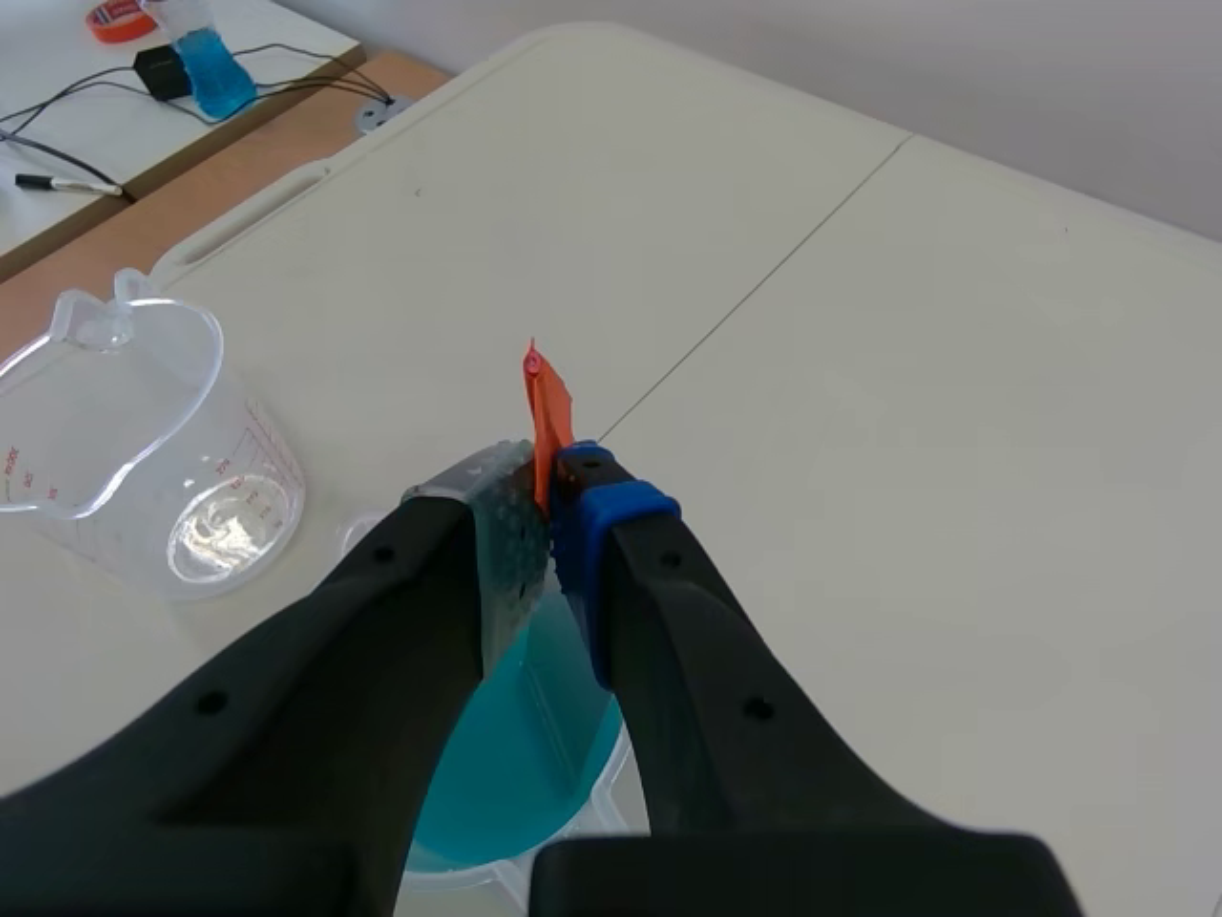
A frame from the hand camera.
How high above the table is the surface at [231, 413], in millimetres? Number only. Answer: 80
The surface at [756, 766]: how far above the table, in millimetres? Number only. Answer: 207
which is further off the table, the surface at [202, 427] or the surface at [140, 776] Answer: surface at [140, 776]
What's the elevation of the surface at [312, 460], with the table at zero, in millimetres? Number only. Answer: 0
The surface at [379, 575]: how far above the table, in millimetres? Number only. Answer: 195
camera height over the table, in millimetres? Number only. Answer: 272
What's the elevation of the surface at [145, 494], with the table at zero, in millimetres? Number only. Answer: 81
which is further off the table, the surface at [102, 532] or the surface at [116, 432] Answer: surface at [102, 532]
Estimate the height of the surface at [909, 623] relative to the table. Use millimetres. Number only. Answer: 0
